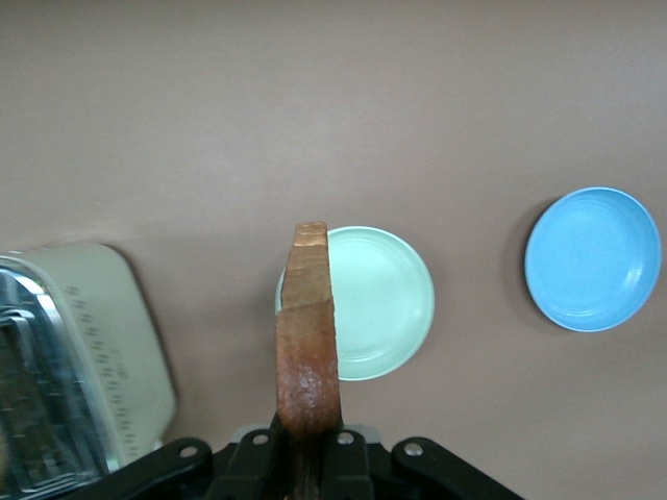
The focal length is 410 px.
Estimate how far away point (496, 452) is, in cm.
58.3
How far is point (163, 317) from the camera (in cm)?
50.6
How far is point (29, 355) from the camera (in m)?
0.319
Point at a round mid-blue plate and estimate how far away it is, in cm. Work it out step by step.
Position in the image: (594, 254)
Edge pixels: (593, 188), (593, 331)
Size in pixels = 331 − 188 = 143 px
Physical size ≈ 19.9 cm
Depth = focal length × physical size / size in pixels = 410 × 19.9 / 143 = 57.1 cm
